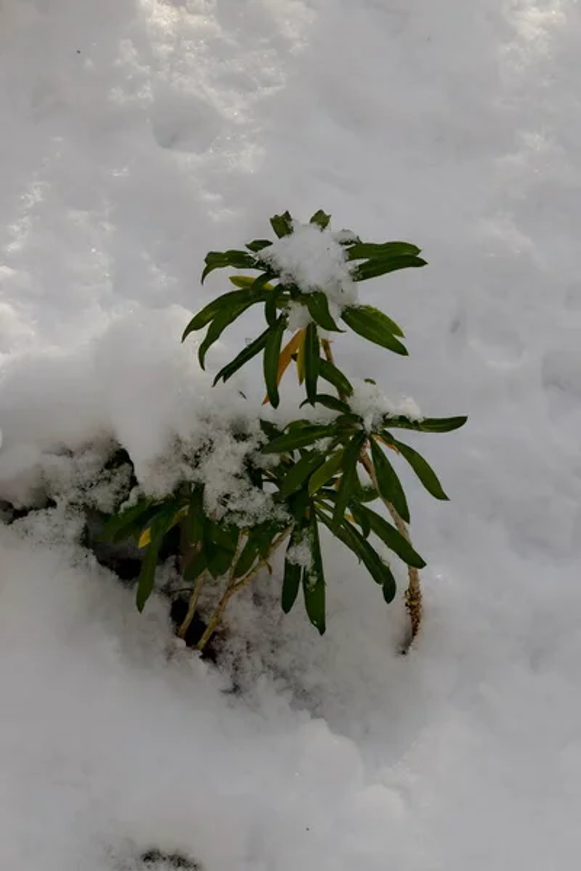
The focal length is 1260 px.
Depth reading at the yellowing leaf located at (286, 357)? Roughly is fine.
89 centimeters
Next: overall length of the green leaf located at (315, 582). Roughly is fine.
8 centimeters
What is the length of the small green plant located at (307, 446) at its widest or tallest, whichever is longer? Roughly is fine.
31 centimeters
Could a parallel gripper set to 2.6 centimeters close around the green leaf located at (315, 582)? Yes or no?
yes
